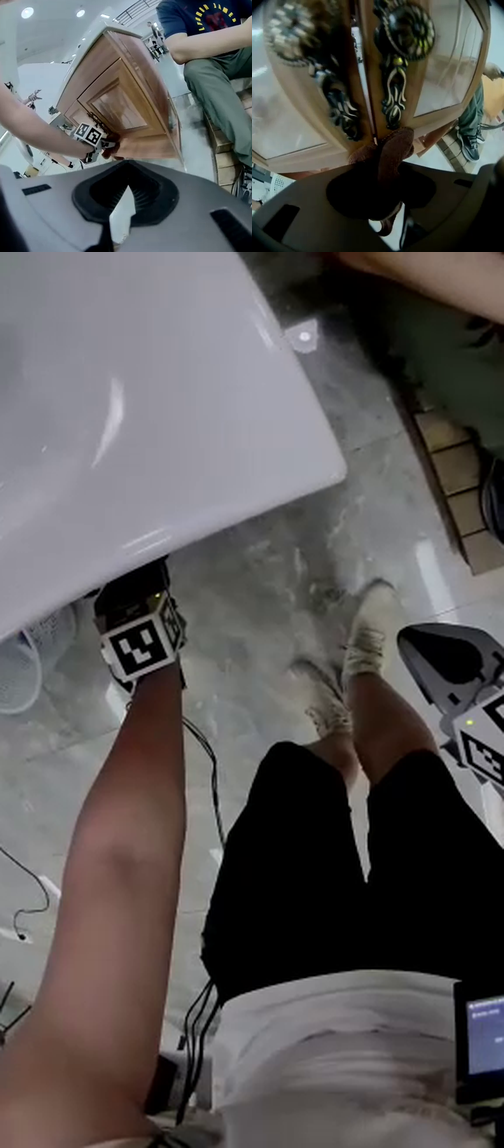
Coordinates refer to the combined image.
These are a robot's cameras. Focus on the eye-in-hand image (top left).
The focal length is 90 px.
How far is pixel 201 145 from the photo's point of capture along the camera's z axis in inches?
18.73

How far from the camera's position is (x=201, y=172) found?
39.0 cm

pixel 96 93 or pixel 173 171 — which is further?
pixel 96 93

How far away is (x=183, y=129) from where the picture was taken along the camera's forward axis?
2.091 ft

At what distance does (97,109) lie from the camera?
0.341m

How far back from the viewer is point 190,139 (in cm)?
54.9

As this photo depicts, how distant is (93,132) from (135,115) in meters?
0.178

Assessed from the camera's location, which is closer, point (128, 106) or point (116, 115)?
point (128, 106)

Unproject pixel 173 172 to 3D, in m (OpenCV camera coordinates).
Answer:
(0.046, 0.046, 0.074)

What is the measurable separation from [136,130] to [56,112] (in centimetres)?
334.4

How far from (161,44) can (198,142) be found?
4103mm

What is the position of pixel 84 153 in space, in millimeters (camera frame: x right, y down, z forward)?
(-167, 112, 328)

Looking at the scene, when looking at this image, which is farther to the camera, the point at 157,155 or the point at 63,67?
the point at 63,67

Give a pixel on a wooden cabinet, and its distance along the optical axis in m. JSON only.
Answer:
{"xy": [119, 97], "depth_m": 0.256}

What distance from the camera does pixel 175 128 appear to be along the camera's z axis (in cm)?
51.1

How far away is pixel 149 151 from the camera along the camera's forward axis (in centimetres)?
57.4

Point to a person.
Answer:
(218, 49)

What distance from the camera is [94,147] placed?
34.7cm

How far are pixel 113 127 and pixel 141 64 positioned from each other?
0.280 metres
